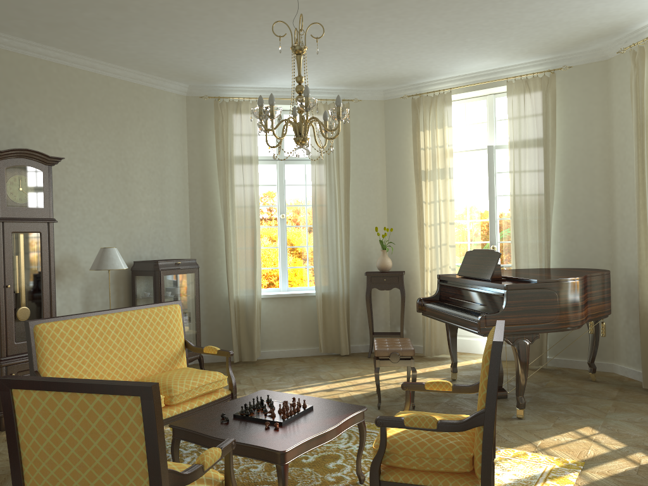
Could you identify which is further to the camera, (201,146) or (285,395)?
(201,146)

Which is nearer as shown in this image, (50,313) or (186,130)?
(50,313)

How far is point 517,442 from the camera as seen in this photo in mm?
4254

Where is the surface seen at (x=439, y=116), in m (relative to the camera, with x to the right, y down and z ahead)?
(1.48, -1.61, 7.18)

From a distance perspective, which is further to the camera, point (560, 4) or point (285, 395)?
point (560, 4)

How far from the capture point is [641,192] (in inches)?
218

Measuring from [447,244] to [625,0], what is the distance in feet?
10.9

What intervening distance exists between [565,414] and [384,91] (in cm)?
473

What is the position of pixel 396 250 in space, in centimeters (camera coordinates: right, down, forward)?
(100, 11, 776)

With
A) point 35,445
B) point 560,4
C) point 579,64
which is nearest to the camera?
point 35,445

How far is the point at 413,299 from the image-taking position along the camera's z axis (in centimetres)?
764

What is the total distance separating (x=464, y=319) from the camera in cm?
505

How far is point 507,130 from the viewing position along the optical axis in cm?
720

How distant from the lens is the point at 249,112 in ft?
23.9

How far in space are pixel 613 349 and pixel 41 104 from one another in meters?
6.67

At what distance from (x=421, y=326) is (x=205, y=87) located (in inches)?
168

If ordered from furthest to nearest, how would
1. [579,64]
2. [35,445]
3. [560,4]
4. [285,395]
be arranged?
[579,64], [560,4], [285,395], [35,445]

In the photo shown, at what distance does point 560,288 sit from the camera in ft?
15.7

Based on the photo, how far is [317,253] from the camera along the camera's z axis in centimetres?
747

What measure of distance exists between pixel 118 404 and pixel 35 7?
163 inches

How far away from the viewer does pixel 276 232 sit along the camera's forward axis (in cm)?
786

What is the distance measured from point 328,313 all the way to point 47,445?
5560mm

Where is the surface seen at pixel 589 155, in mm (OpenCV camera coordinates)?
(3016, -988, 6375)
